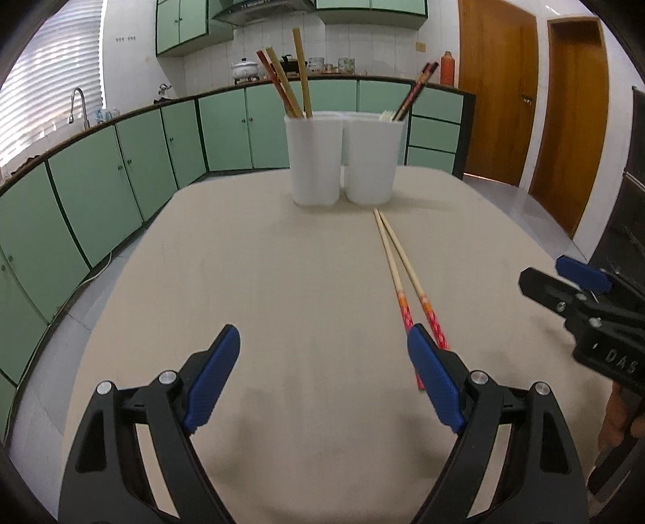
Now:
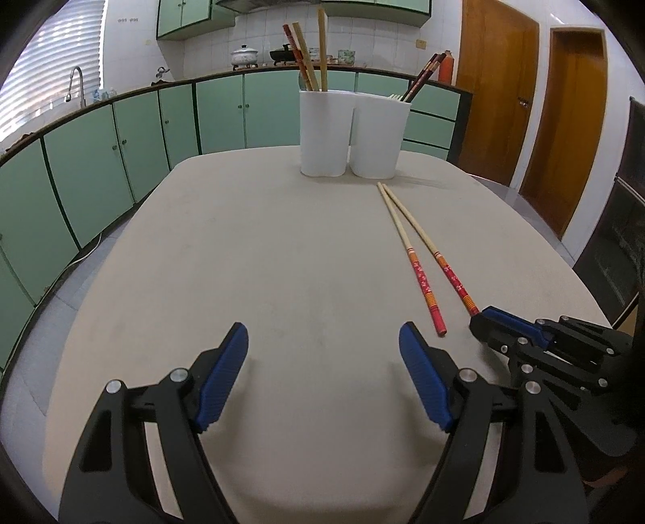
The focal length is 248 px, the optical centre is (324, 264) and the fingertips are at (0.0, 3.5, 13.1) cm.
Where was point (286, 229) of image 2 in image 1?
[277, 269]
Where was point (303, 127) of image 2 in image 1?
[291, 155]
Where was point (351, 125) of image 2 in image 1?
[342, 147]
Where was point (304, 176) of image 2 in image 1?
[297, 206]
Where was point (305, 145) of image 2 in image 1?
[295, 174]
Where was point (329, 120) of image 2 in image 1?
[317, 146]
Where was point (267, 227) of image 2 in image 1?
[259, 267]
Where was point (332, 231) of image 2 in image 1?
[322, 270]
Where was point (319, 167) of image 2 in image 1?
[311, 196]
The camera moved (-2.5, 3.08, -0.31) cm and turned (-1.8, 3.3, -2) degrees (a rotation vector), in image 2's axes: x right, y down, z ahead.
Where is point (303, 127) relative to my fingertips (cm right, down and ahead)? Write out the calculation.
Match in image 1: (291, 155)
Lens distortion: noticeable, but triangulation still works here
With the camera's turn undone = (291, 155) rotated by (1.8, -3.3, 2) degrees = (280, 143)
Shift in x = 280 − 303 = -23 px
Pixels from centre = 280 − 324 = -44 px
Depth = (focal length × move right − pixels from centre × move ahead) ÷ shift = (248 × (-2.5) − (-44) × (-0.31)) ÷ (-23) = (-620 − 13.64) ÷ (-23) = -633.64 ÷ (-23) = 27.5 cm
Right of the camera ≈ -2.6 cm
Down from the camera ≈ -17.0 cm
Offset = (right, down, depth) − fingertips = (-2.6, -17.0, 27.5) − (0.0, 3.5, 13.1) = (-2.6, -20.5, 14.4) cm
Between the fingers? no
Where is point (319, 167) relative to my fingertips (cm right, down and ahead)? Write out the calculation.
Match in image 1: (311, 196)
Lens distortion: small
With the camera's turn undone = (311, 196) rotated by (1.8, -3.3, 2) degrees = (299, 187)
Shift in x = 299 − 319 = -20 px
Pixels from centre = 299 − 324 = -25 px
Depth = (focal length × move right − pixels from centre × move ahead) ÷ shift = (248 × (-2.5) − (-25) × (-0.31)) ÷ (-20) = (-620 − 7.75) ÷ (-20) = -627.75 ÷ (-20) = 31.4 cm
Right of the camera ≈ -0.7 cm
Down from the camera ≈ -13.0 cm
Offset = (right, down, depth) − fingertips = (-0.7, -13.0, 31.4) − (0.0, 3.5, 13.1) = (-0.7, -16.5, 18.3) cm
Between the fingers? no
